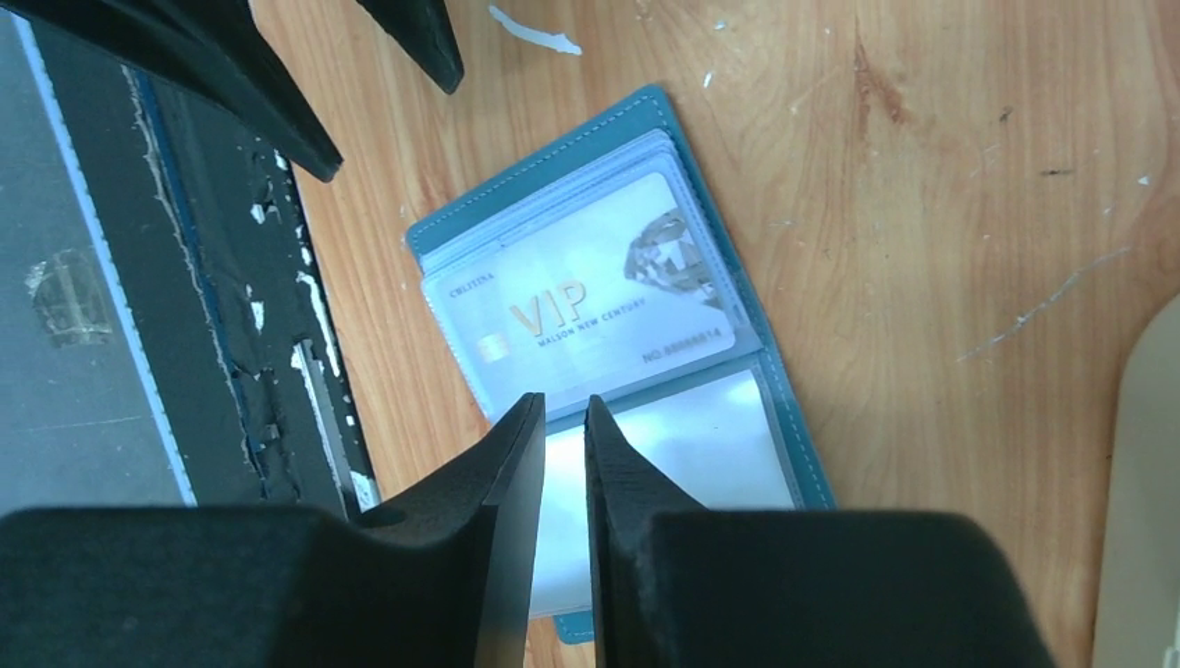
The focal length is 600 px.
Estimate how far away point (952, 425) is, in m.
0.168
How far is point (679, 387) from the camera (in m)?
0.181
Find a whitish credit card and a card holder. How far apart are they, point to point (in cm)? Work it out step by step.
Whitish credit card: pixel (587, 309), depth ≈ 18.2 cm
Card holder: pixel (514, 237), depth ≈ 18.5 cm
Gap across the image ≈ 3.2 cm
Depth gap = 18.5 − 18.2 = 0.3 cm
Total distance = √(gap across the image² + depth gap²) = √(3.2² + 0.3²) = 3.2 cm
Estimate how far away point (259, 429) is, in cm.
27.4
